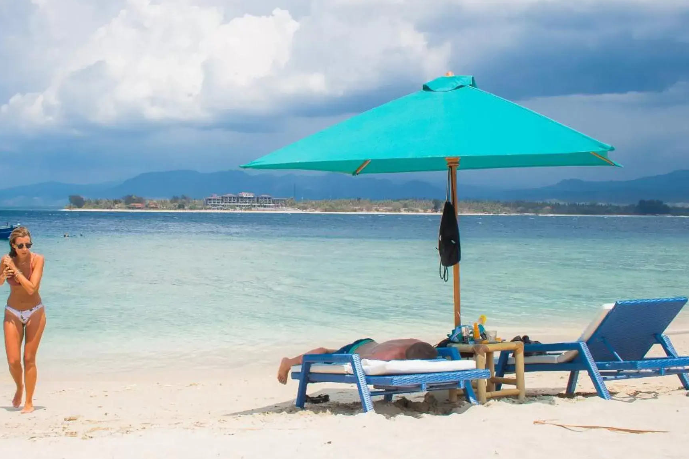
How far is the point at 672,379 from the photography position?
7358 millimetres

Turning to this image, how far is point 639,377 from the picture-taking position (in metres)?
6.46

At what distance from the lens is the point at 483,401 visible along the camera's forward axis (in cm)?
552

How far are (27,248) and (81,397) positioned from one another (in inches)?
80.4

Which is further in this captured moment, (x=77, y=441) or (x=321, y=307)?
(x=321, y=307)

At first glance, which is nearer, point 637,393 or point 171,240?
point 637,393

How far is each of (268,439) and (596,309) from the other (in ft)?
39.1

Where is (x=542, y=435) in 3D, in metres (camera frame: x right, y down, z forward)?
(1.17, 1.22, 4.56)

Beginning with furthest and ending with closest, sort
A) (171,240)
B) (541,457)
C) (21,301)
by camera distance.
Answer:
1. (171,240)
2. (21,301)
3. (541,457)

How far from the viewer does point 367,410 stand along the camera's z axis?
4914 mm

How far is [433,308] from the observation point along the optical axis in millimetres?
14815

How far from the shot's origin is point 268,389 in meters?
7.74

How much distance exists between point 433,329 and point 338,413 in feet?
23.4

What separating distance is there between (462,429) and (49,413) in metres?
3.83

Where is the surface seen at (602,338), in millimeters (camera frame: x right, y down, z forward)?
(1975, 842, 5936)

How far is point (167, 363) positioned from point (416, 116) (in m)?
5.68

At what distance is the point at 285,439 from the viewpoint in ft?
14.4

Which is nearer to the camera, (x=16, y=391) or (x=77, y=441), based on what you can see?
(x=77, y=441)

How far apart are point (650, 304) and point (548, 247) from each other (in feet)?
113

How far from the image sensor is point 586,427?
4.78 metres

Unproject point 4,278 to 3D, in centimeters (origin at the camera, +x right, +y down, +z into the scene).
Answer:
(-273, 40, 581)

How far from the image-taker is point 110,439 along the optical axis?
4.46 meters

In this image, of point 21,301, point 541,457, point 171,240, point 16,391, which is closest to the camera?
point 541,457
